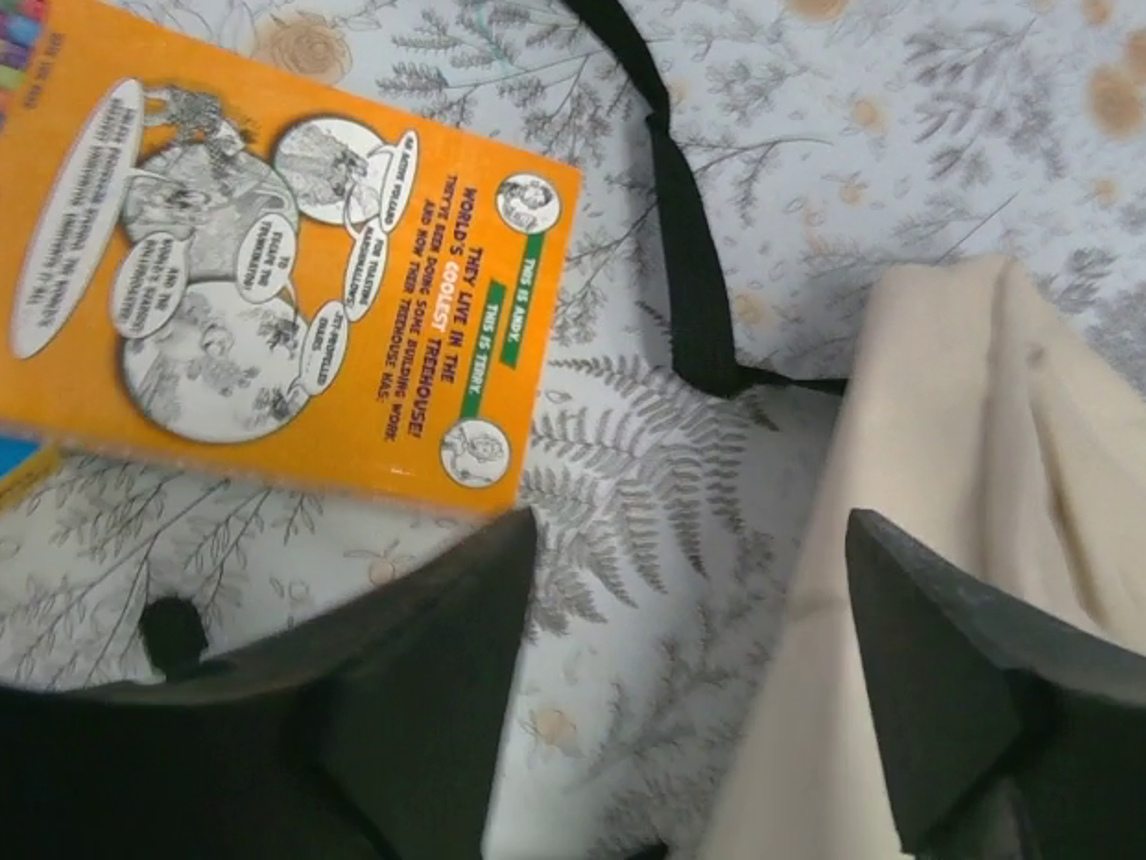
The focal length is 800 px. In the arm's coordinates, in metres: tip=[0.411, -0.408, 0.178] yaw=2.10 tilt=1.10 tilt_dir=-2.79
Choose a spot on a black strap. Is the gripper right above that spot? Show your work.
Black strap: at (709, 366)
Going straight down, the gripper lands at: (545, 554)
Error right in the picture ≈ 0.063 m
Error up in the picture ≈ 0.077 m
Picture right, in the arm's axes = (cos(yaw), sin(yaw)) = (cos(2.10), sin(2.10)) = (-0.505, 0.863)
Picture up, in the arm's axes = (-sin(yaw), cos(yaw)) = (-0.863, -0.505)
Move = error right × picture right + error up × picture up = 0.063 × (-0.505, 0.863) + 0.077 × (-0.863, -0.505) = (-0.098, 0.015) m
Target = tip + move = (0.411, -0.408) + (-0.098, 0.015) = (0.313, -0.393) m
Length of the move = √((-0.098)² + 0.015²) = 0.099 m
Lined up (within 0.02 m)? 0.099 ≥ 0.02, so no
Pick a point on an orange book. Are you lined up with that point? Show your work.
Orange book: at (237, 261)
Going straight down, the gripper lands at: (545, 554)
Error right in the picture ≈ -0.105 m
Error up in the picture ≈ 0.087 m
Picture right, in the arm's axes = (cos(yaw), sin(yaw)) = (cos(2.10), sin(2.10)) = (-0.505, 0.863)
Picture up, in the arm's axes = (-sin(yaw), cos(yaw)) = (-0.863, -0.505)
Move = error right × picture right + error up × picture up = -0.105 × (-0.505, 0.863) + 0.087 × (-0.863, -0.505) = (-0.022, -0.135) m
Target = tip + move = (0.411, -0.408) + (-0.022, -0.135) = (0.389, -0.543) m
Length of the move = √((-0.022)² + (-0.135)²) = 0.137 m
Lined up (within 0.02 m)? 0.137 ≥ 0.02, so no
